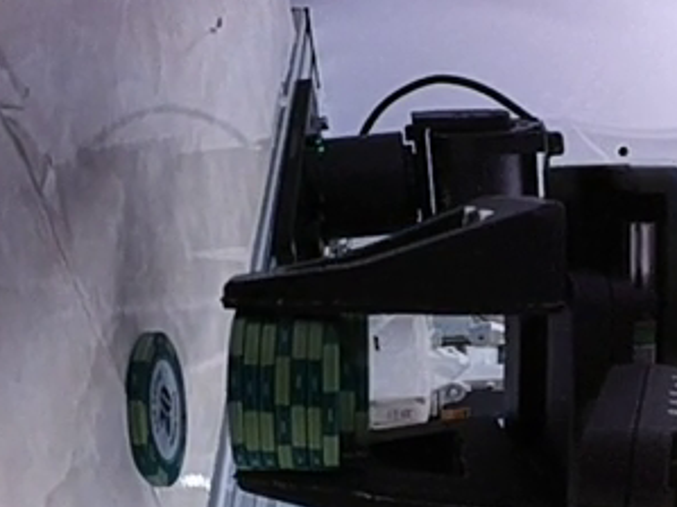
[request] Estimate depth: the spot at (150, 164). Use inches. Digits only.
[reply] 8.4
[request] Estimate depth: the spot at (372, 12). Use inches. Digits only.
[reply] 25.2
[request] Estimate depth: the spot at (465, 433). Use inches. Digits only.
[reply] 8.2
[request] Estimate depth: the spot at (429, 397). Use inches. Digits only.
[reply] 35.3
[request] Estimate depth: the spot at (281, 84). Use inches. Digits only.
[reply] 18.5
